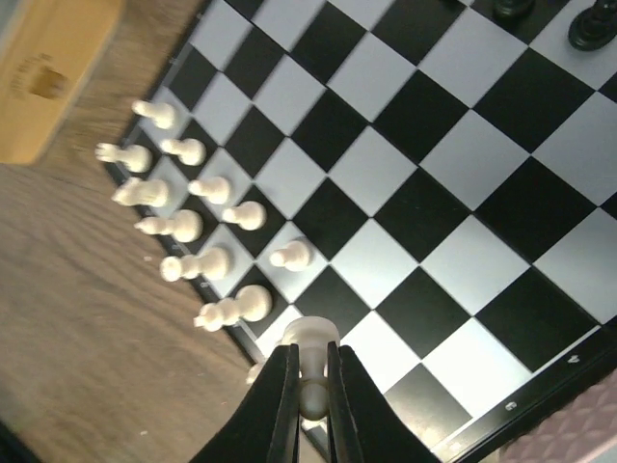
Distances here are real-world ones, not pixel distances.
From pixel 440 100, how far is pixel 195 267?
5.65 inches

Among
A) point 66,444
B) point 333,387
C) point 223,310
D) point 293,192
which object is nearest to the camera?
point 333,387

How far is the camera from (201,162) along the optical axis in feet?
0.743

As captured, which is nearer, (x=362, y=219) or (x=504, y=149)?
(x=504, y=149)

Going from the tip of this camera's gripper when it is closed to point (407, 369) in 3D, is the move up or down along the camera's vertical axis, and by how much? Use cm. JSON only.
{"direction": "down", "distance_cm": 3.1}

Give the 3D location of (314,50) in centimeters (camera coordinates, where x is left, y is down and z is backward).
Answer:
(-0.4, -9.4, -19.4)

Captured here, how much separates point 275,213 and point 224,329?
7.6 centimetres

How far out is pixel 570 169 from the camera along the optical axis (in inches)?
5.79

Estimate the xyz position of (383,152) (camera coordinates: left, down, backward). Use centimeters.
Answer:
(-3.6, -3.7, -17.9)

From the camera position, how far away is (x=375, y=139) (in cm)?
18.1

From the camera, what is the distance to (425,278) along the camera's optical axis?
171 millimetres

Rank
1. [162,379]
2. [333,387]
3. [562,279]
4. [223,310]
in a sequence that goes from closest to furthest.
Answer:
1. [333,387]
2. [562,279]
3. [223,310]
4. [162,379]

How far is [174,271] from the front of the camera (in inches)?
7.32

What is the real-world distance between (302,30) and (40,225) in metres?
0.283

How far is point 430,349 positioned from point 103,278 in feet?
0.811

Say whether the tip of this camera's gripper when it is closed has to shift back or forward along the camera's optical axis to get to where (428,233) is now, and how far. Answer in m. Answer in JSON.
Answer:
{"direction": "forward", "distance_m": 0.075}

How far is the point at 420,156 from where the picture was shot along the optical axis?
0.563 feet

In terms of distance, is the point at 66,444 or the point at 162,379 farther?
the point at 66,444

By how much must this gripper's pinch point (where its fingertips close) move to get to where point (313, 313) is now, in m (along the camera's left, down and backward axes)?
(-0.002, 0.008, -0.101)

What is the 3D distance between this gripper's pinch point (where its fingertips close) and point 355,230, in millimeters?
99

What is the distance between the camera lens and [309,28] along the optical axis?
19.5 cm

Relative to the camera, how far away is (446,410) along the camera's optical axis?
0.554 ft

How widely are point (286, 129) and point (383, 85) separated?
54 millimetres

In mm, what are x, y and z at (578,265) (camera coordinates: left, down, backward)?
(-107, 13, -147)

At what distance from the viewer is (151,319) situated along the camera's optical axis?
269 mm

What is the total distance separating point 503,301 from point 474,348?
24mm
